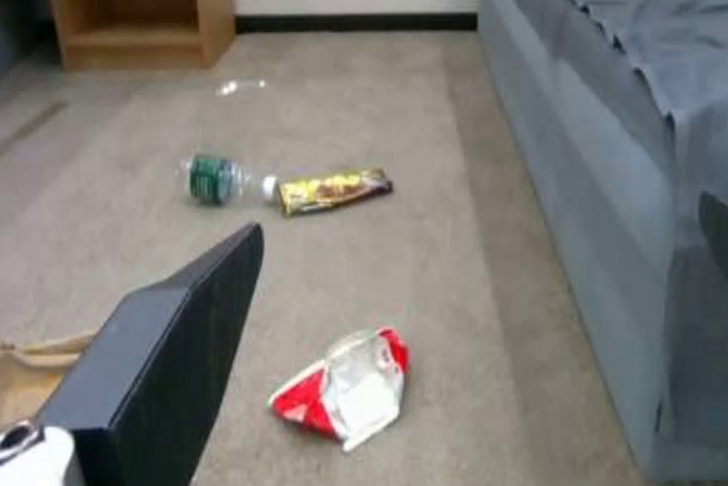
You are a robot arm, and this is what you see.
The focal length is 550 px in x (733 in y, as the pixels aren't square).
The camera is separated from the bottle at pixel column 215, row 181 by 96.2 cm.
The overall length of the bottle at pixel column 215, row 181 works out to 17.9 cm.
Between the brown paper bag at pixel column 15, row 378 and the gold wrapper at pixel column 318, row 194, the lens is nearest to the brown paper bag.
